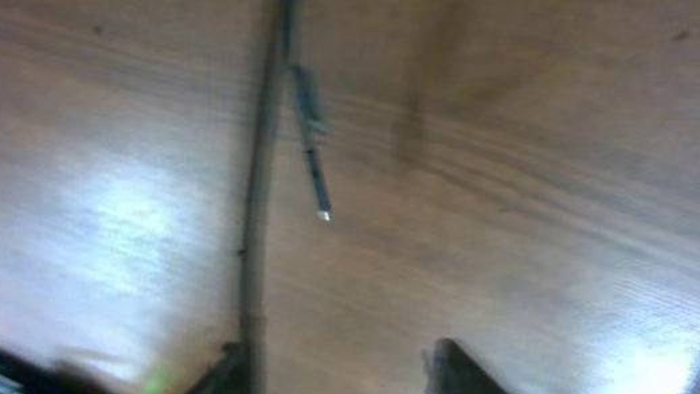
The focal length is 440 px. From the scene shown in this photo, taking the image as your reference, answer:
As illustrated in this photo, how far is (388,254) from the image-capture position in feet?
0.93

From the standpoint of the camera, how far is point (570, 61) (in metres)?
0.22

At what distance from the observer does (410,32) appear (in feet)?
0.77

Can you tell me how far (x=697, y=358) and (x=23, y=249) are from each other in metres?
0.51

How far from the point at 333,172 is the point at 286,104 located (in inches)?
2.01

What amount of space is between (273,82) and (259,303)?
0.16 meters

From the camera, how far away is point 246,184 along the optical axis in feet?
0.97

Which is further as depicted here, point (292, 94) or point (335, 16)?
point (292, 94)

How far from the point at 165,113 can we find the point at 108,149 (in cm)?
6.3

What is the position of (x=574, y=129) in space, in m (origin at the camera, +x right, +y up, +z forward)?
(0.118, 0.035, 0.227)

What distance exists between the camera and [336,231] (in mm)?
288

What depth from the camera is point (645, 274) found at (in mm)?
241

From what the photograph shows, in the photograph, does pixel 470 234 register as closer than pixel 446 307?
Yes

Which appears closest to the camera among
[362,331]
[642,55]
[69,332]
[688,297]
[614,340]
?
[642,55]

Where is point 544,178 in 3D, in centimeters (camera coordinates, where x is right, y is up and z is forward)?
(10.7, 1.0, 23.9)

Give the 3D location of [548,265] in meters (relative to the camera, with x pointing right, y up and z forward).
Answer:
(0.117, -0.040, 0.255)

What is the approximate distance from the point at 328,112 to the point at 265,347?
0.19 metres

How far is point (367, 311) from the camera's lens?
303 mm

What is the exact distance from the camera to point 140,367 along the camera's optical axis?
39.5 centimetres

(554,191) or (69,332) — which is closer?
(554,191)

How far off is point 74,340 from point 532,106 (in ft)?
1.44

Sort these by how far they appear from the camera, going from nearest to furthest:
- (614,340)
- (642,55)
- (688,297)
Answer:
(642,55) < (688,297) < (614,340)

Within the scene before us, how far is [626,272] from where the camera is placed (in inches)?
9.58
